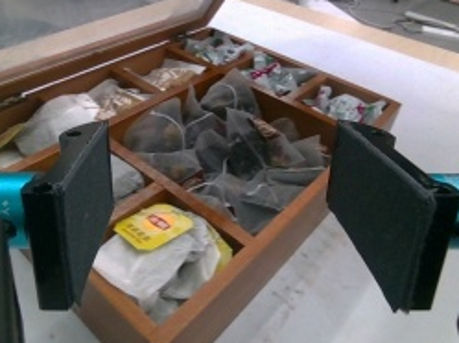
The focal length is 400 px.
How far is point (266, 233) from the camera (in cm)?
19.5
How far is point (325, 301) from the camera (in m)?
0.23
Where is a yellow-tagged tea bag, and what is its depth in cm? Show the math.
Location: (153, 229)
Opposite edges: (125, 241), (183, 212)
Apparent size = √((183 - 125)² + (241 - 212)²) = 65 px
Real size ≈ 3.3 cm
Depth = focal length · real size / apparent size = 400 · 3.3 / 65 = 20.3 cm
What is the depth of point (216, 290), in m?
0.17
